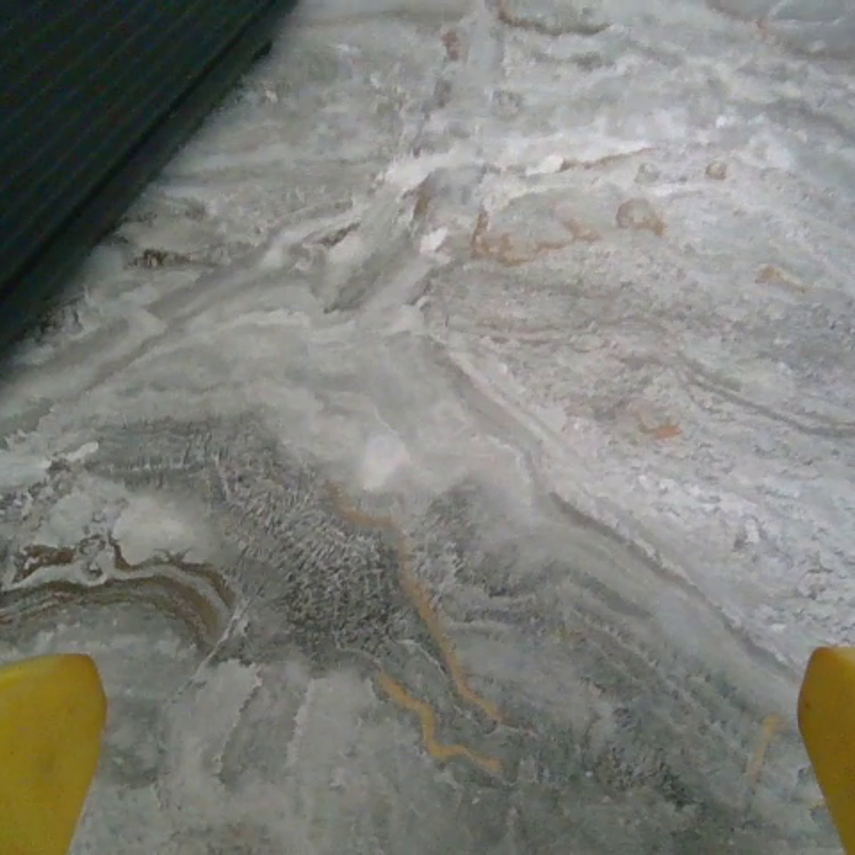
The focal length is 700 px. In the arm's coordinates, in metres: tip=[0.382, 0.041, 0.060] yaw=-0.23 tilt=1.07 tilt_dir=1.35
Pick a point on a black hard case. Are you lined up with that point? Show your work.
Black hard case: at (0, 196)
Going straight down, the gripper lands at: (450, 757)
Error right in the image ≈ -0.107 m
Error up in the image ≈ 0.115 m
Image right, in the arm's axes = (cos(yaw), sin(yaw)) = (cos(-0.23), sin(-0.23)) = (0.974, -0.228)
Image up, in the arm's axes = (-sin(yaw), cos(yaw)) = (0.228, 0.974)
Move = error right × image right + error up × image up = -0.107 × (0.974, -0.228) + 0.115 × (0.228, 0.974) = (-0.078, 0.136) m
New position = tip + move = (0.382, 0.041) + (-0.078, 0.136) = (0.304, 0.177) m
Length of the move = √((-0.078)² + 0.136²) = 0.157 m
Lined up (within 0.02 m)? 0.157 ≥ 0.02, so no
